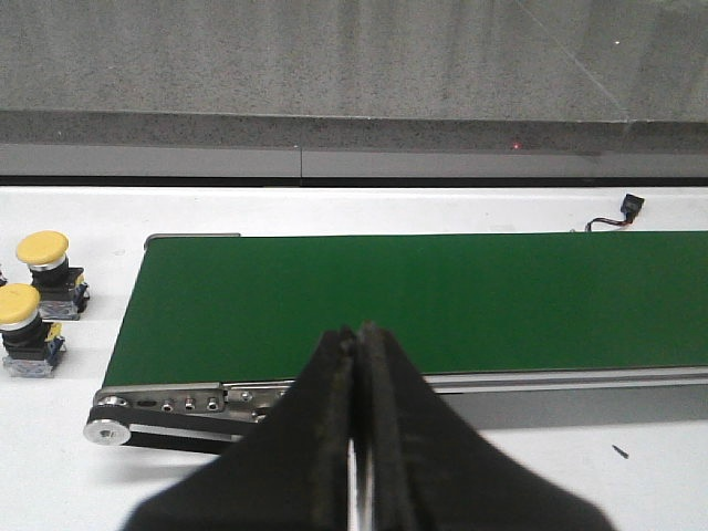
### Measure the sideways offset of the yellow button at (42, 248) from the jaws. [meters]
Left: 0.244 m.

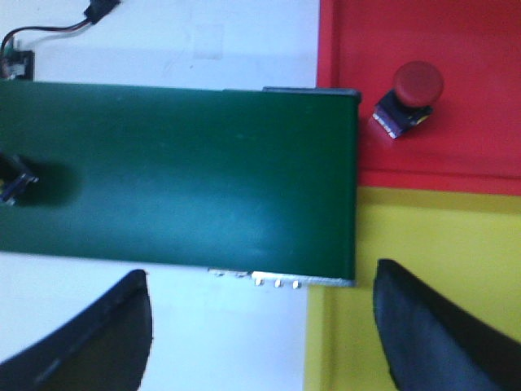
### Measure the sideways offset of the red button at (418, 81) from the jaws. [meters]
Right: 0.123 m.

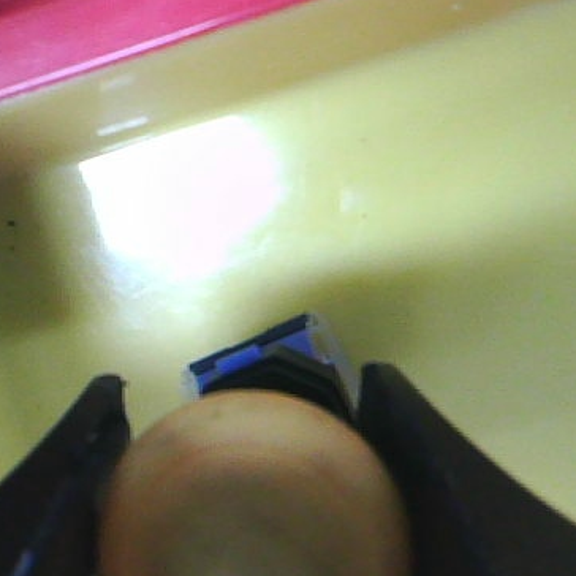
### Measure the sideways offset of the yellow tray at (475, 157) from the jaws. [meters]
Right: 0.048 m.

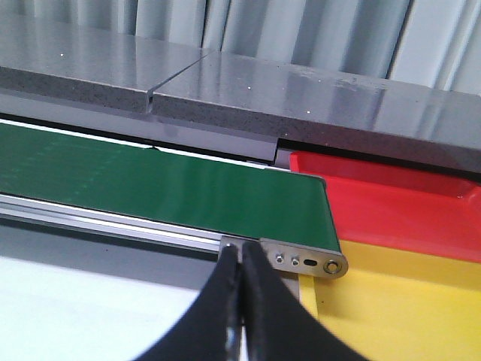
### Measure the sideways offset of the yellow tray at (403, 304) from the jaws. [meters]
Right: 0.163 m.

